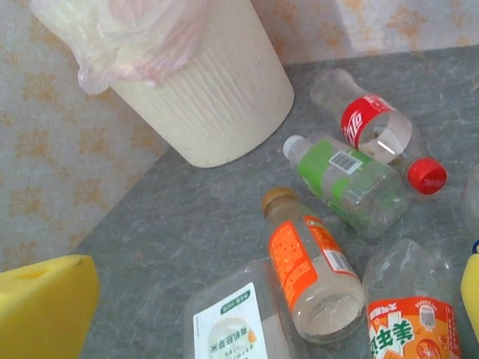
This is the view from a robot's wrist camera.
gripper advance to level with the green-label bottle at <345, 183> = 0.204 meters
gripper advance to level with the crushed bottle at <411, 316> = 0.079 meters
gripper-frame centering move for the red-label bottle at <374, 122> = right 0.094 meters, down 0.078 meters
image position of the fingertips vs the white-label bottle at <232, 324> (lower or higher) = higher
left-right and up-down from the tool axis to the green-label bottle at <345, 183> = right 0.059 meters, down 0.109 meters
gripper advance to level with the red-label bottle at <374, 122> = 0.264 meters
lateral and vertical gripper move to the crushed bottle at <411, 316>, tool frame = right 0.079 meters, down 0.120 meters
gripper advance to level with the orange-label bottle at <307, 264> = 0.135 meters
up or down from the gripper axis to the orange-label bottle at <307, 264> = down
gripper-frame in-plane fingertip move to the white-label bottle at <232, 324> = left 0.035 meters, down 0.182 meters
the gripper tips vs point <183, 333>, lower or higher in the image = higher
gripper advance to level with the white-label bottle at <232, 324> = 0.120 meters
